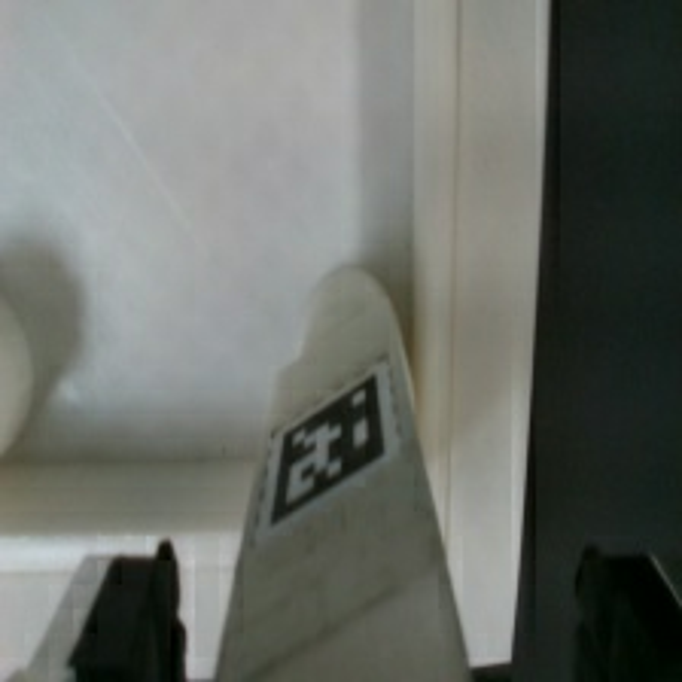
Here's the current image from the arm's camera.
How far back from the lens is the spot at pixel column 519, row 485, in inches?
5.1 inches
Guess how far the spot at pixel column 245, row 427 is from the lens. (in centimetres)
15.2 centimetres
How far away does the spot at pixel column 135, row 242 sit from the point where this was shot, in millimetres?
142 millimetres
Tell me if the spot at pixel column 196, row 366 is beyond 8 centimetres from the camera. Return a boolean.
true
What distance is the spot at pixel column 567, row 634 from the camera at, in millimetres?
172 millimetres
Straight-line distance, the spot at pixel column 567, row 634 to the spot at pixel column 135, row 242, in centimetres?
16.2 centimetres
